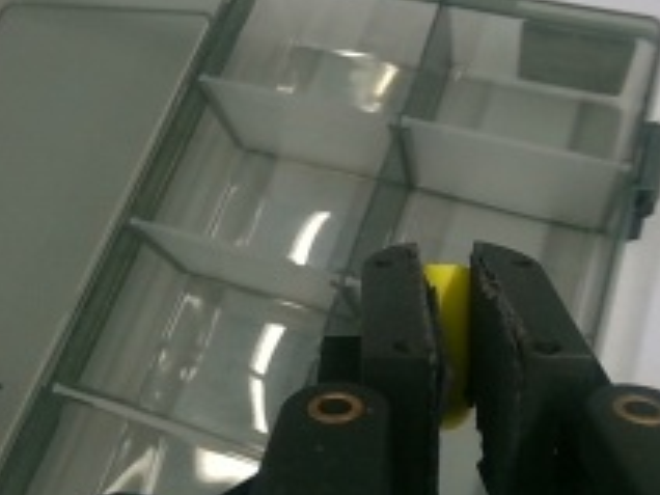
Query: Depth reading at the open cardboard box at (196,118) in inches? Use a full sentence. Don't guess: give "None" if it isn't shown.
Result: None
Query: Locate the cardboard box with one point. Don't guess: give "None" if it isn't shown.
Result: None
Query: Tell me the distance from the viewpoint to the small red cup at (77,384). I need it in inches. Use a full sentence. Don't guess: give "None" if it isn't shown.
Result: None
